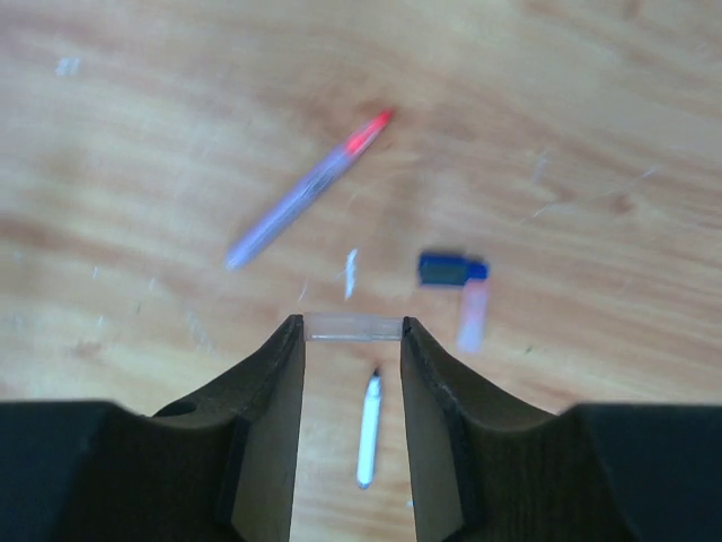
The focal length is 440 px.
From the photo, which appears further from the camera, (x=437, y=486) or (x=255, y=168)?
(x=255, y=168)

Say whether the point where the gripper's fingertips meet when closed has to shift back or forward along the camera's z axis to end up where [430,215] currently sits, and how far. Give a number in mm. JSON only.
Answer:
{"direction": "forward", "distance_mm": 63}

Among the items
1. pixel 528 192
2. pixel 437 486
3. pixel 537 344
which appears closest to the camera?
pixel 437 486

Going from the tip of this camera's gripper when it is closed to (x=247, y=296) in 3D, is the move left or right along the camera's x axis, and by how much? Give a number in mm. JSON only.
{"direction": "left", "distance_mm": 52}

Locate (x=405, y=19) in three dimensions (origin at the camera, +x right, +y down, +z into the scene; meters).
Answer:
(0.020, -0.102, 0.179)

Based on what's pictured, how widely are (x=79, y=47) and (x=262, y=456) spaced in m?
0.20

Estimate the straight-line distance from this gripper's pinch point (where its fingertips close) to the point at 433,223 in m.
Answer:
0.09

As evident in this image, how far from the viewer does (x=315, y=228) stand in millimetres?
216

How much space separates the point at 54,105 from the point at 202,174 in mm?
70

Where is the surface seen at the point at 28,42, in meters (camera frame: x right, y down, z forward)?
(-0.139, -0.096, 0.184)

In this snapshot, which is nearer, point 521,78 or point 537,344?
point 521,78

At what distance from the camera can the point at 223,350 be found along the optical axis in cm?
24.5

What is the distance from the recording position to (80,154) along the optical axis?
0.664 feet

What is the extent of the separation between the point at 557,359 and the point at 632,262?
0.213 feet

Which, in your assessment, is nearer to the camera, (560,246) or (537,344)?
(560,246)

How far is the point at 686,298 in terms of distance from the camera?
229 millimetres

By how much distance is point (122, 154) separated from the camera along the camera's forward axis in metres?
0.20

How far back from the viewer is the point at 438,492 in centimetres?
8.3

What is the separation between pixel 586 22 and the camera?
17.8cm

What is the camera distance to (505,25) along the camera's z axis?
0.18 meters

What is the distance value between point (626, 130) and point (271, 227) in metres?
0.17

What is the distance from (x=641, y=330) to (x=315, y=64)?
0.22m

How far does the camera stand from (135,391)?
0.844 feet

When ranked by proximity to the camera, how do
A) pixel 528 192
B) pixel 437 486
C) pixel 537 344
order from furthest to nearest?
pixel 537 344 → pixel 528 192 → pixel 437 486

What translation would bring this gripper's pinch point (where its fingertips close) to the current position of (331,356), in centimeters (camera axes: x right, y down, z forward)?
(-0.9, 3.0, 9.6)

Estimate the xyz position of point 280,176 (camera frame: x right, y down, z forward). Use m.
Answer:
(-0.036, -0.043, 0.206)

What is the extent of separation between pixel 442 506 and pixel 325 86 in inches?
6.60
